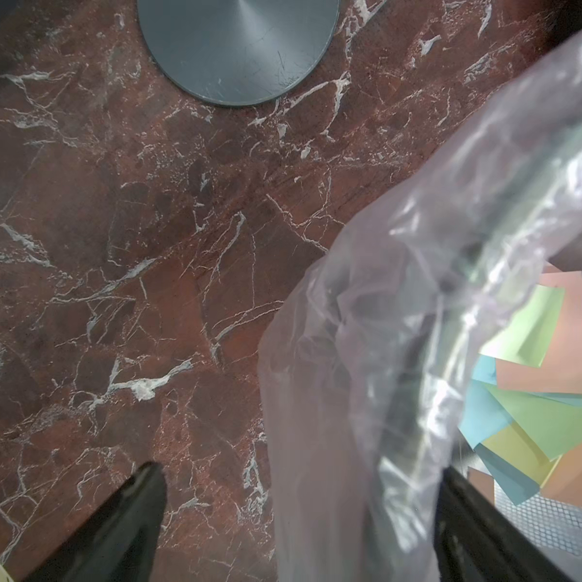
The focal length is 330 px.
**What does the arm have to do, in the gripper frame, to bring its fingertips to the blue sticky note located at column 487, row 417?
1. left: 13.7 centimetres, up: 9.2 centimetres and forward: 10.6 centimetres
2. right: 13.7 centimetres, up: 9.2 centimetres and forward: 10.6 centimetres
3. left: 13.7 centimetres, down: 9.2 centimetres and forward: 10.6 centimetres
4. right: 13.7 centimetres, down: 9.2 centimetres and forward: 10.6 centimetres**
4

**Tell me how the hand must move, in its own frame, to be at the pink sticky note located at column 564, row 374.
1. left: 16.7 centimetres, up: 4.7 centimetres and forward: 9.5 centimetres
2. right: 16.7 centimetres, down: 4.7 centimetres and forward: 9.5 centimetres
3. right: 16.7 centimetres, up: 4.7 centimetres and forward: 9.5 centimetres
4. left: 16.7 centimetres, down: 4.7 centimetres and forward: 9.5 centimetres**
2

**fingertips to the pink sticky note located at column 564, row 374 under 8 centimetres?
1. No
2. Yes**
1

